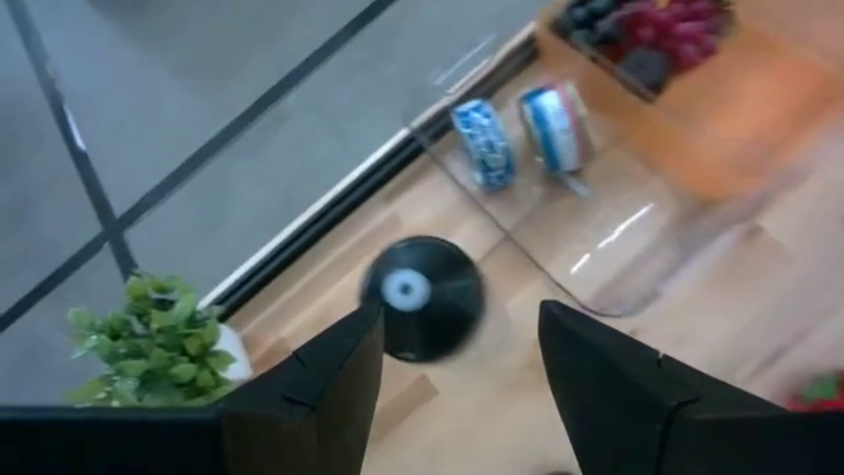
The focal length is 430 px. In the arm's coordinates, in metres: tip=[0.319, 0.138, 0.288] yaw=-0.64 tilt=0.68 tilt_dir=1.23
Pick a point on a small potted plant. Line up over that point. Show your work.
Small potted plant: pixel (172, 354)
Where the gripper would land: (516, 356)
Gap right in the picture: about -0.269 m
Gap up in the picture: about 0.001 m
Picture right, in the arm's axes = (cos(yaw), sin(yaw)) = (cos(-0.64), sin(-0.64)) = (0.802, -0.597)
Picture up, in the arm's axes = (-sin(yaw), cos(yaw)) = (0.597, 0.802)
Move = gap right * picture right + gap up * picture up = -0.269 * (0.802, -0.597) + 0.001 * (0.597, 0.802) = (-0.215, 0.161) m
New position = tip + move = (0.319, 0.138) + (-0.215, 0.161) = (0.104, 0.299) m
Length of the move = sqrt((-0.215)^2 + 0.161^2) = 0.269 m
Lined up before moving (within 0.02 m)? 0.269 >= 0.02, so no
